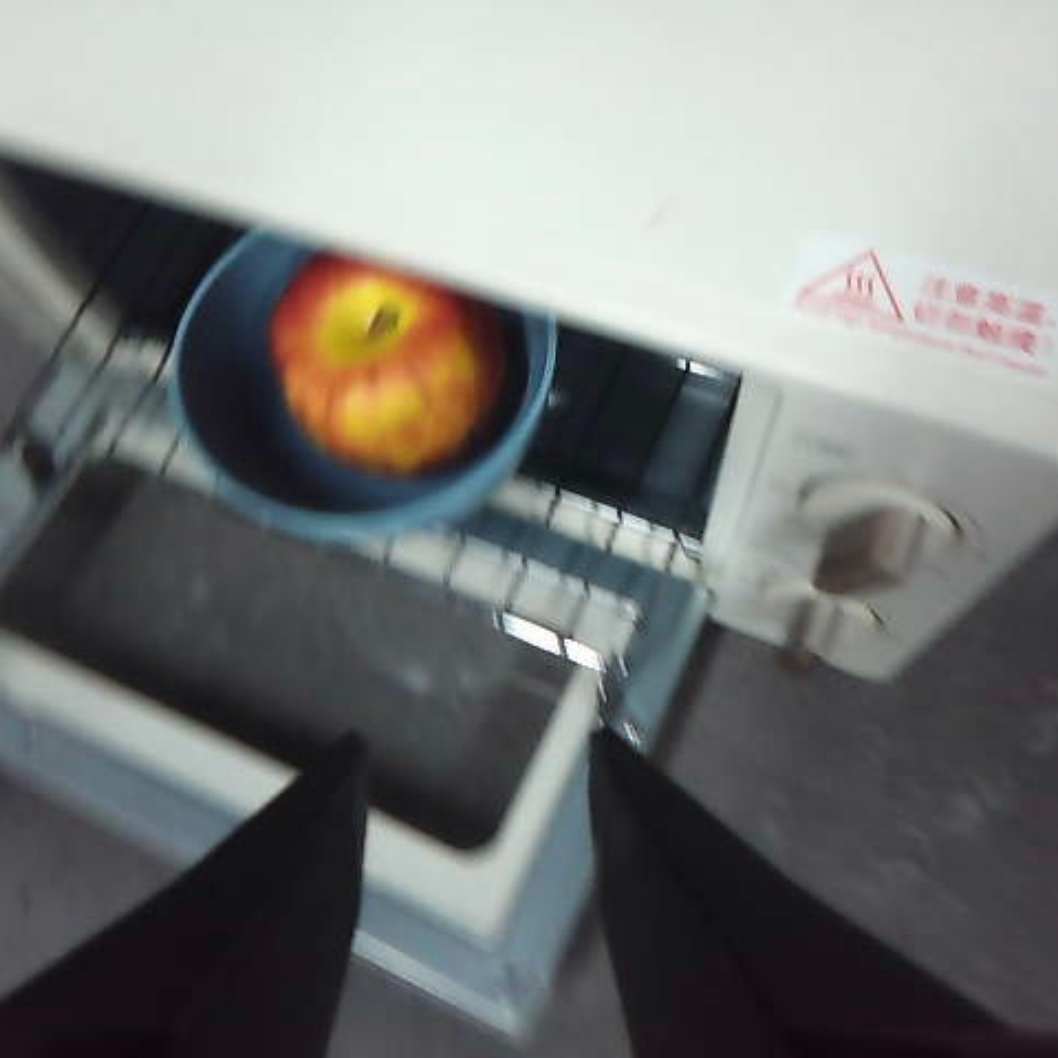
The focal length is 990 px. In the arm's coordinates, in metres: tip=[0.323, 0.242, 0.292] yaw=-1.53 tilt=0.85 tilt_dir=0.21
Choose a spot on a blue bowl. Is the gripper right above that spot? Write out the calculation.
Blue bowl: at (276, 474)
Where the gripper would land: (606, 936)
Offset right in the image ≈ -0.089 m
Offset up in the image ≈ 0.126 m
Image right, in the arm's axes = (cos(yaw), sin(yaw)) = (cos(-1.53), sin(-1.53)) = (0.041, -0.999)
Image up, in the arm's axes = (-sin(yaw), cos(yaw)) = (0.999, 0.041)
Move = offset right × image right + offset up × image up = -0.089 × (0.041, -0.999) + 0.126 × (0.999, 0.041) = (0.122, 0.094) m
Target = tip + move = (0.323, 0.242) + (0.122, 0.094) = (0.445, 0.336) m
Distance to move = √(0.122² + 0.094²) = 0.154 m
Lined up (within 0.02 m)? 0.154 ≥ 0.02, so no
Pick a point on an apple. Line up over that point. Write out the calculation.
Apple: at (391, 362)
Where the gripper would land: (606, 936)
Offset right in the image ≈ -0.043 m
Offset up in the image ≈ 0.137 m
Image right, in the arm's axes = (cos(yaw), sin(yaw)) = (cos(-1.53), sin(-1.53)) = (0.041, -0.999)
Image up, in the arm's axes = (-sin(yaw), cos(yaw)) = (0.999, 0.041)
Move = offset right × image right + offset up × image up = -0.043 × (0.041, -0.999) + 0.137 × (0.999, 0.041) = (0.135, 0.049) m
Target = tip + move = (0.323, 0.242) + (0.135, 0.049) = (0.458, 0.291) m
Distance to move = √(0.135² + 0.049²) = 0.144 m
Already lined up (within 0.02 m)? 0.144 ≥ 0.02, so no
